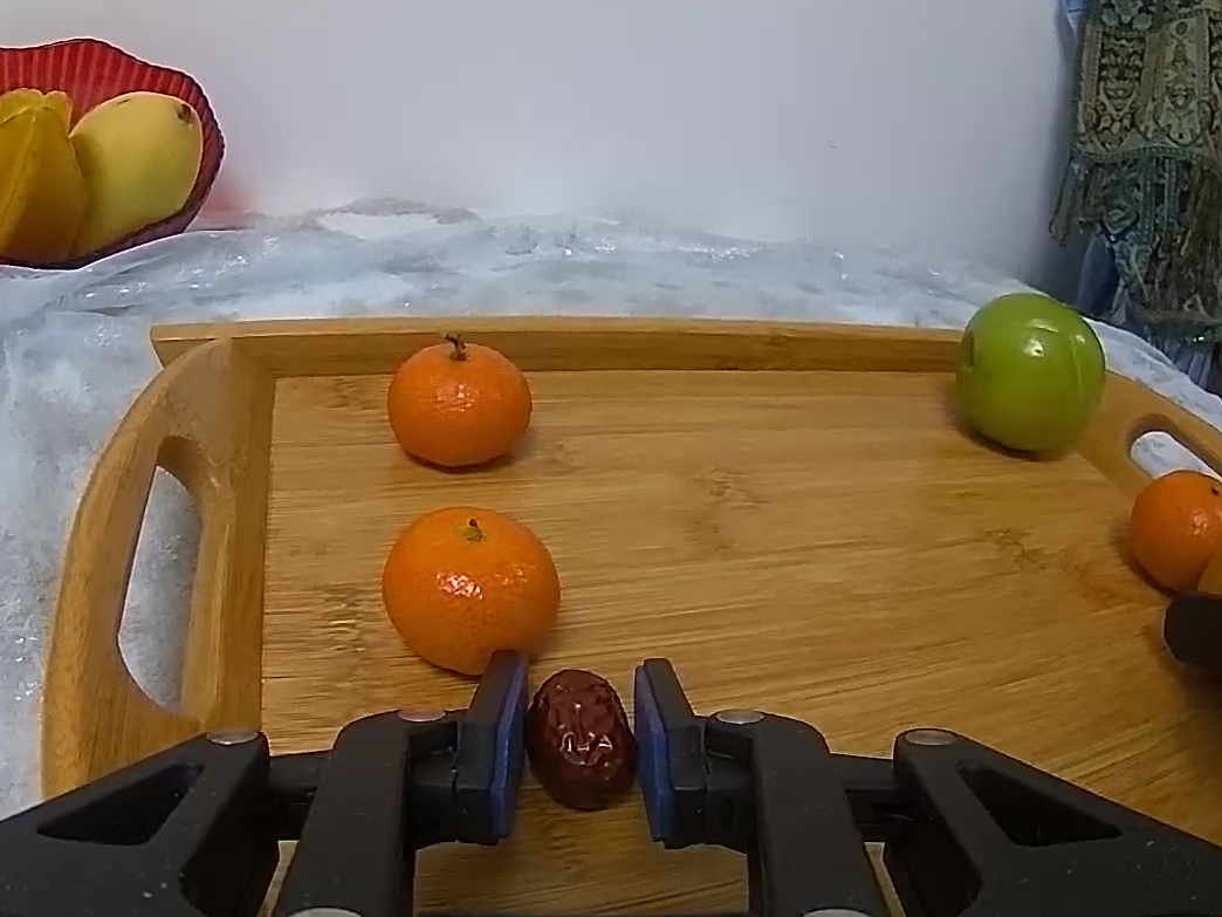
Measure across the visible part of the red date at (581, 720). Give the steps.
True size ≈ 2.4 cm
Edge pixels: (581, 669), (581, 811)
Apparent size = 811 - 669 = 142 px
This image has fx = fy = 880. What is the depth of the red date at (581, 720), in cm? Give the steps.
Depth = focal length × true size / apparent size = 880 × 2.4 / 142 = 14.9 cm
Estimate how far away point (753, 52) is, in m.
0.611
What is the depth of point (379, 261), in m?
0.423
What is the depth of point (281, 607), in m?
0.192
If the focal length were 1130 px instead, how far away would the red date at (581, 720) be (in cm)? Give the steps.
Depth = focal length × true size / apparent size = 1130 × 2.4 / 142 = 19.1 cm
